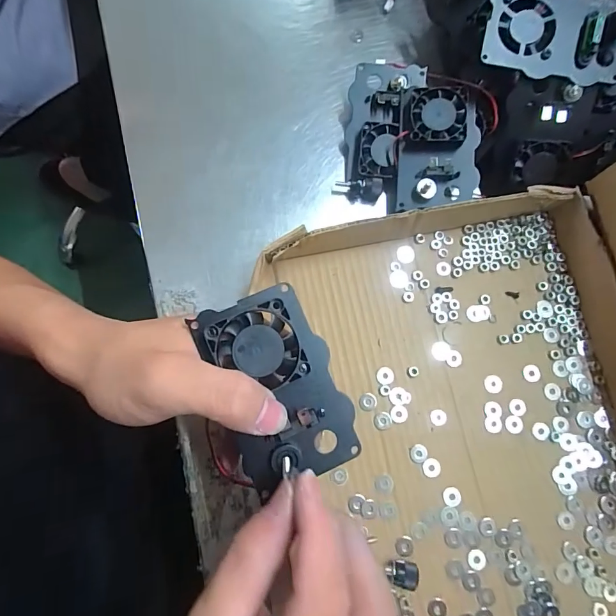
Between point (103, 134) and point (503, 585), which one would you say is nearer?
point (503, 585)

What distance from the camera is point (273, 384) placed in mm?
185

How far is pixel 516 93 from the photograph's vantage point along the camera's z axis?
0.894 ft

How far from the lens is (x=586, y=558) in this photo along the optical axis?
260 millimetres

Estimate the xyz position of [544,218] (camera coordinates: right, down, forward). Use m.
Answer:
(0.178, -0.067, 0.300)

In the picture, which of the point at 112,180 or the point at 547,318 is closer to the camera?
the point at 547,318

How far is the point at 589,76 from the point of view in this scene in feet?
0.85

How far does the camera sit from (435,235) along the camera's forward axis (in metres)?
0.30

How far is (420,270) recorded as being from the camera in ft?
0.96

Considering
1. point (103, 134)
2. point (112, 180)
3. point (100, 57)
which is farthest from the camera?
point (112, 180)

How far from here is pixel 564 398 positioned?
281 millimetres

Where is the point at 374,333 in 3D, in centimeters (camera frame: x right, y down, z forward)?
(4.8, 1.9, 28.7)

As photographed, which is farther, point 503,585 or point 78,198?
point 78,198

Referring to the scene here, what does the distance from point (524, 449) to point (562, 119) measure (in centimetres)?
22.4

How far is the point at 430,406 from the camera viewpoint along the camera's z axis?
27.8 cm

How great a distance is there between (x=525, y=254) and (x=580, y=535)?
19.4 centimetres

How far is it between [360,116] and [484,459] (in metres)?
0.27

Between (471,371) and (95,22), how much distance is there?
66.0 centimetres

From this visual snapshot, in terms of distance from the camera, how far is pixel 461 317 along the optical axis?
290 mm

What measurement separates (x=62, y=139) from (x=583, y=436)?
753 mm

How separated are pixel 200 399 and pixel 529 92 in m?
0.29

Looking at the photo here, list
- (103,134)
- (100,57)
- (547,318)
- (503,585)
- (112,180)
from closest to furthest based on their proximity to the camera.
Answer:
(503,585) → (547,318) → (100,57) → (103,134) → (112,180)

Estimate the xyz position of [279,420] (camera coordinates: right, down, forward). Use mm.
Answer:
(-13, 50, 179)
